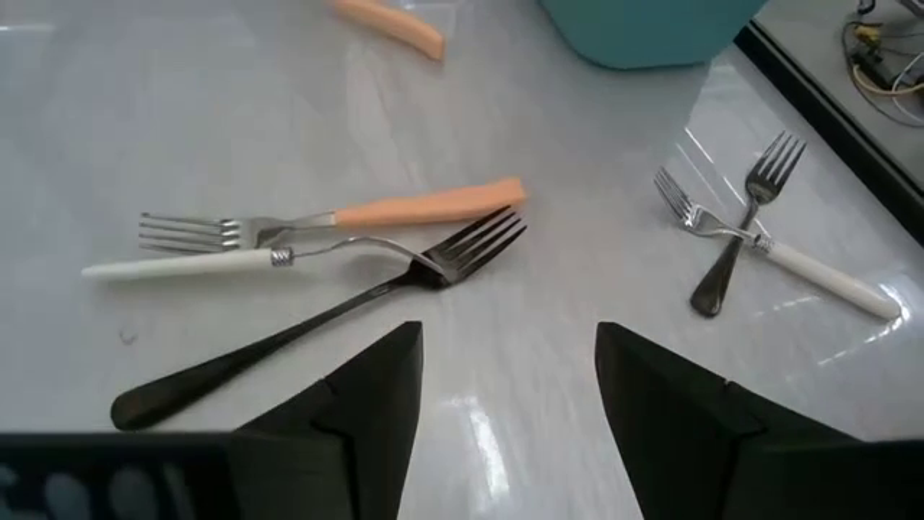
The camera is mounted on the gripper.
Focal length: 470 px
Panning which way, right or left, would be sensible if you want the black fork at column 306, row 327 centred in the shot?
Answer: left
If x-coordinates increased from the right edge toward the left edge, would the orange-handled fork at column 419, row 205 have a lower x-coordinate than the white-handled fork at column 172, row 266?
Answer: yes
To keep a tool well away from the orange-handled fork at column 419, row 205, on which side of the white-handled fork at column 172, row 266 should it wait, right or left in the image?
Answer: left
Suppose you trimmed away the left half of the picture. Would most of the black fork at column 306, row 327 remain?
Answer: no
